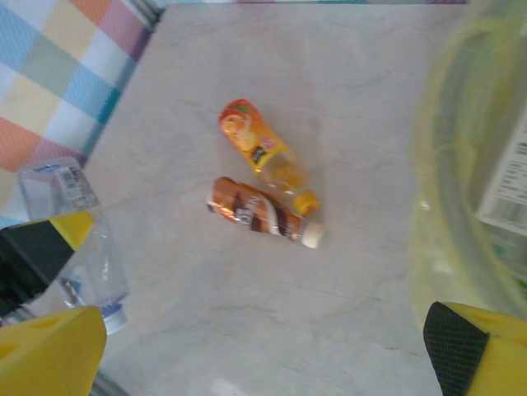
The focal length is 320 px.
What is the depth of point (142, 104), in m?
0.669
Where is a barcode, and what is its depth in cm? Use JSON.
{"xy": [507, 210], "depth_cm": 19.3}
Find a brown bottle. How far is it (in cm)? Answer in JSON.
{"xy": [251, 208], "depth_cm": 42.4}
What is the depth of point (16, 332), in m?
0.073
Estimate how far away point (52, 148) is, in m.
0.676
